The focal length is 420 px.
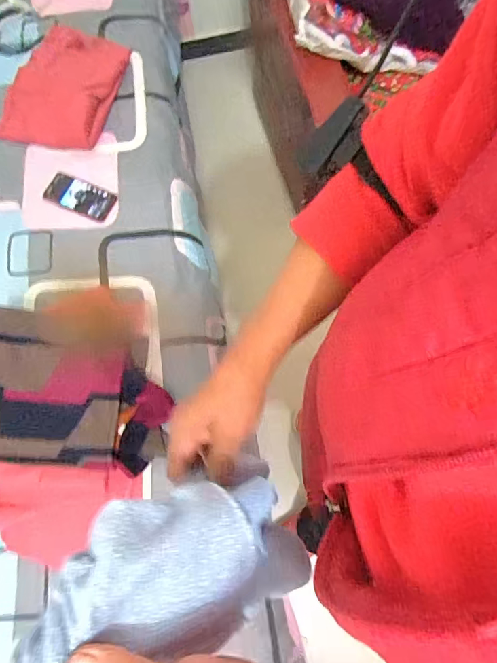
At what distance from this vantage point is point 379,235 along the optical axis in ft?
1.050

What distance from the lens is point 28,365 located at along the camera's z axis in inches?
29.03

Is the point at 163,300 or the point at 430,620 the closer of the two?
the point at 430,620

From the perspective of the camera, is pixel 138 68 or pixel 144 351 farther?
pixel 138 68

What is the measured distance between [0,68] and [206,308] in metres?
0.898

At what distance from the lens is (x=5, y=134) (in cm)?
105.1

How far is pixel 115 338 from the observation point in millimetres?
791

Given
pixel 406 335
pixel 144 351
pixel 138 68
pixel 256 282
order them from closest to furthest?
1. pixel 406 335
2. pixel 144 351
3. pixel 138 68
4. pixel 256 282

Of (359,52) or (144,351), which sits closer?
(144,351)

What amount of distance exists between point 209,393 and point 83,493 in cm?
51.9

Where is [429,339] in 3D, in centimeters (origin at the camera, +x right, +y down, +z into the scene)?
(7.3, 0.3, 17.4)

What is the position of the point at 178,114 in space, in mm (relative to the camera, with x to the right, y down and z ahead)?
(-179, -560, 1066)

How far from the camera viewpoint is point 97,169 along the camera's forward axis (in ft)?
3.131

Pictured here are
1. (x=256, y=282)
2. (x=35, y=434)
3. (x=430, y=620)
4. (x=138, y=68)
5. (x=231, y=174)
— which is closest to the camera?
(x=430, y=620)

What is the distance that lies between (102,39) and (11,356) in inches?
34.83

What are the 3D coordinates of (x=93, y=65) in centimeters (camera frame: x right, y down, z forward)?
(-41.9, -71.9, 110.7)

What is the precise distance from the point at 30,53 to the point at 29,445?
1.011 m

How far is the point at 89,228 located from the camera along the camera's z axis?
93.1cm

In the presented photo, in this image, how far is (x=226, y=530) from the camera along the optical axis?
26.5 centimetres

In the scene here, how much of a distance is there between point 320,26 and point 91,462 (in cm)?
106.6

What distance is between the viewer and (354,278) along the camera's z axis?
0.326 meters

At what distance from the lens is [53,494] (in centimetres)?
72.8

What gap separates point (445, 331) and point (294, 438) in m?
1.102
